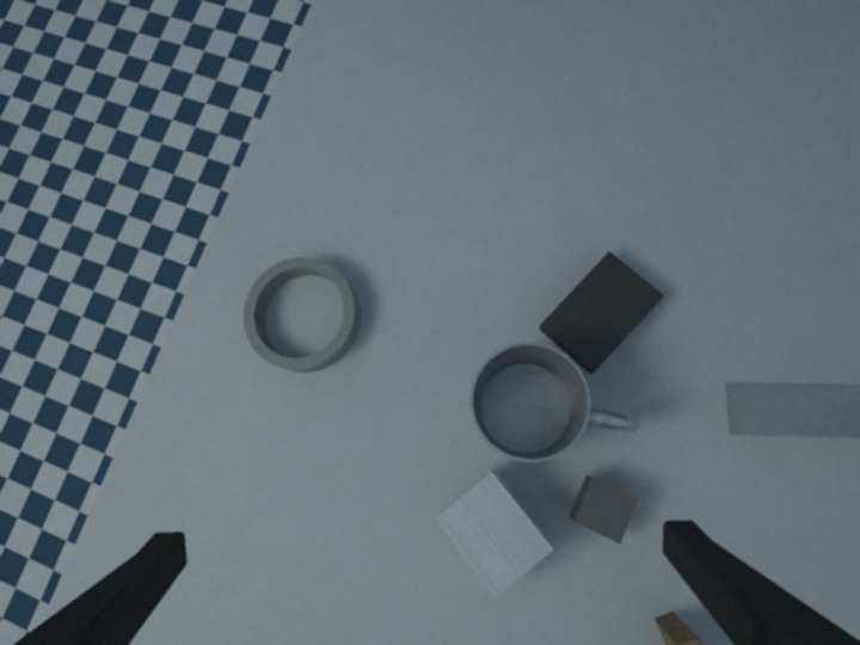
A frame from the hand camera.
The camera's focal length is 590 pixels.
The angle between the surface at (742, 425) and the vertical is 0°.
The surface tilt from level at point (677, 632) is 90°.
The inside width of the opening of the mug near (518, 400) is 74 mm.
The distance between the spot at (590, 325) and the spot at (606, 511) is 137 mm.
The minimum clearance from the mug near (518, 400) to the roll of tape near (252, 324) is 112 mm.
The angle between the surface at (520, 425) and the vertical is 90°.
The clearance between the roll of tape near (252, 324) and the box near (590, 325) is 149 mm.
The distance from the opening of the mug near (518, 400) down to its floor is 83 mm.
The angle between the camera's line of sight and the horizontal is 77°.
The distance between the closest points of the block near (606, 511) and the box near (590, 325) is 77 mm.
